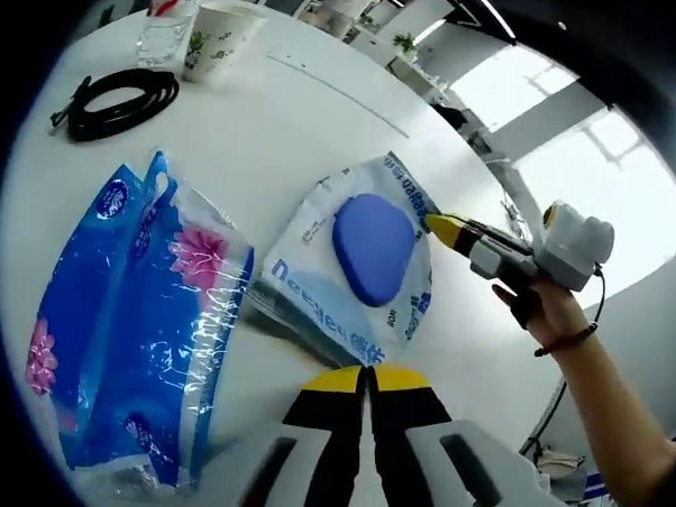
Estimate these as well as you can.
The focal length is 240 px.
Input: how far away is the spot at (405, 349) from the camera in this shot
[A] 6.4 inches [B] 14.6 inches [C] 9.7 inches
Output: [A] 6.4 inches
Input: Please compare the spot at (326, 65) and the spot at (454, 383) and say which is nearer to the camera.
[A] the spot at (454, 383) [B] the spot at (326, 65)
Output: [A] the spot at (454, 383)
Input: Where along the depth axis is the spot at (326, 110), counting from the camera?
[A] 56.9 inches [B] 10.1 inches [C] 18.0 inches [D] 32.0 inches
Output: [B] 10.1 inches
